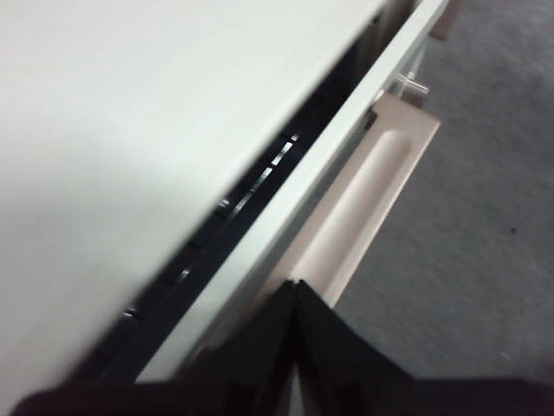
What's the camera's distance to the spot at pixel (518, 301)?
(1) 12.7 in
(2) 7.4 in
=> 1
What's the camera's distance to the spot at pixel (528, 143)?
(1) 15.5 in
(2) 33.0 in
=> 1
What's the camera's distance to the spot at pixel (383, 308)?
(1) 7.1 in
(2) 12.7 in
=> 2
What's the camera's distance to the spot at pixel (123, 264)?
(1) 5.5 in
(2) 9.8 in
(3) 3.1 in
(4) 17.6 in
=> 1
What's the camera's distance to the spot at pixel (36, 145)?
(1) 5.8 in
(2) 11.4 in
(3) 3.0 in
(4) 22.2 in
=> 1
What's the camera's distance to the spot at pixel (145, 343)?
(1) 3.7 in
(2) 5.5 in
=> 2
